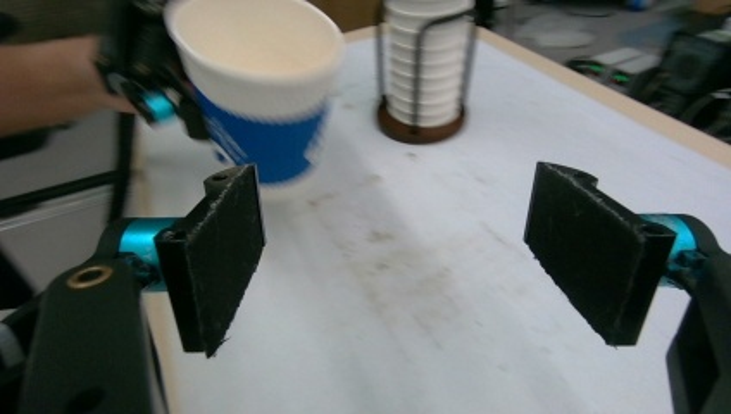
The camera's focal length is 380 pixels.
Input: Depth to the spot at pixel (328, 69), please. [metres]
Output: 0.162 m
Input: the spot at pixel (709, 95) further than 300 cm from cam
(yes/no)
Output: no
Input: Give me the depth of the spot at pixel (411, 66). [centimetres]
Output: 36.4 cm
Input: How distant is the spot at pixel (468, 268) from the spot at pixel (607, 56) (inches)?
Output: 72.0 in
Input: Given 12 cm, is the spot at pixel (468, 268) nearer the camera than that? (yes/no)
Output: no
